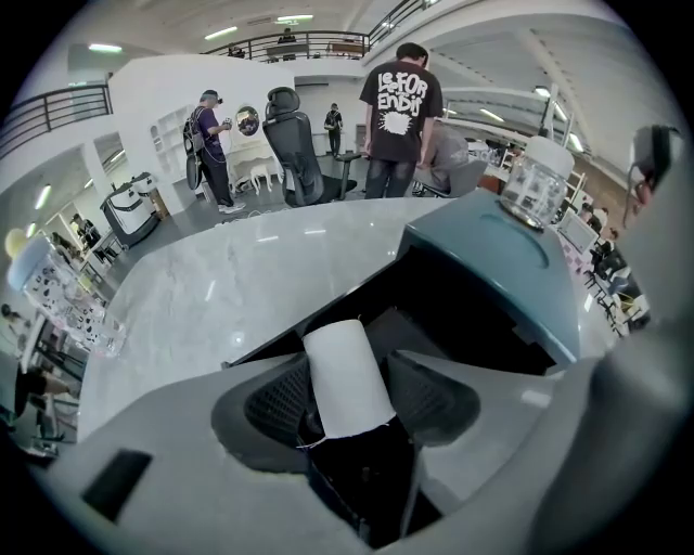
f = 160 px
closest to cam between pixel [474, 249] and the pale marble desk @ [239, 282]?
Pixel [474, 249]

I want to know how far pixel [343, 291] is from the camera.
~0.213 metres

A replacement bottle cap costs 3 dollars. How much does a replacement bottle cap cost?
3 dollars

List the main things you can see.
Tabletop, teal container, clear bottles, white object, gripper, office chairs, people, railing, ceiling lights

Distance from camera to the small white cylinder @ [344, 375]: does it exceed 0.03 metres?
Yes

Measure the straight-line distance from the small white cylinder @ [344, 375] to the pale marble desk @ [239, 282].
~0.217 metres

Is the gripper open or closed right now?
The gripper looks partly open, with a white object between its fingers.

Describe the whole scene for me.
This is a wide fisheye view across a pale, shiny tabletop in a large, bright indoor space. A teal container with a dark interior and clear bottles sit on the table, and a white object is between the gripper's fingers. People, office chairs and white furniture are in the background, with a railed upper level above.

